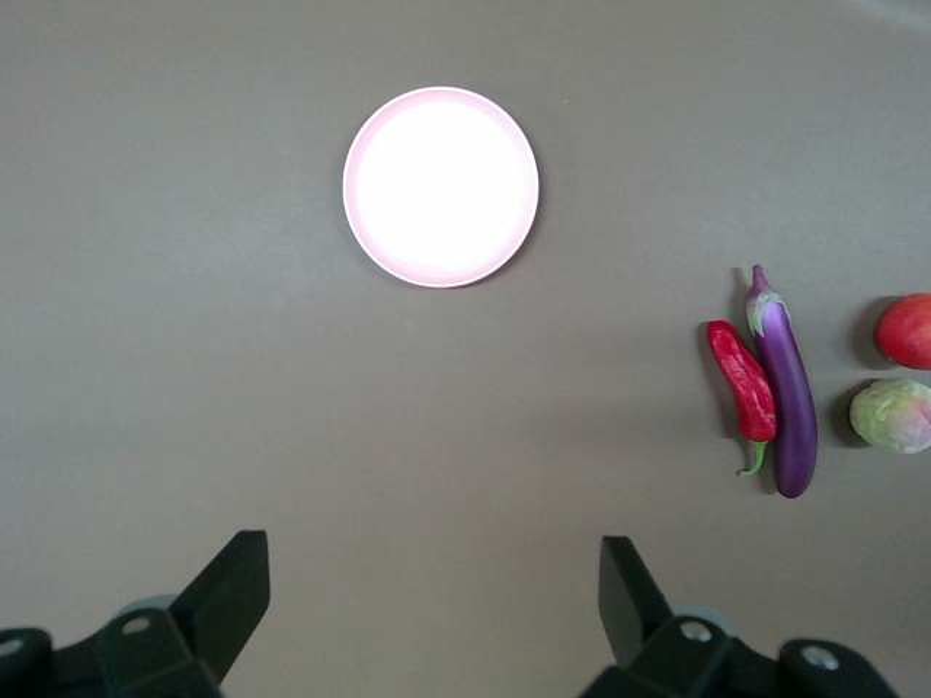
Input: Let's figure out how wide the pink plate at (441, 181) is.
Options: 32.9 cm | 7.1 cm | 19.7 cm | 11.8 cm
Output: 19.7 cm
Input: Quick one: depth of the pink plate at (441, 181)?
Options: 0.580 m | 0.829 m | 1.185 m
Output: 0.580 m
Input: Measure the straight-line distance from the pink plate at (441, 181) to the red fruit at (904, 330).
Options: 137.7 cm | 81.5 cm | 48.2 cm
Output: 48.2 cm
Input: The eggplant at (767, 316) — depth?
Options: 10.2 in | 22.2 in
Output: 22.2 in
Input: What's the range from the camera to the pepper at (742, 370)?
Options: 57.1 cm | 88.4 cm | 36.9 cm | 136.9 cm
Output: 57.1 cm
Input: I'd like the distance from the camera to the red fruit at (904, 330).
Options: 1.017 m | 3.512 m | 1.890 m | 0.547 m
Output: 0.547 m
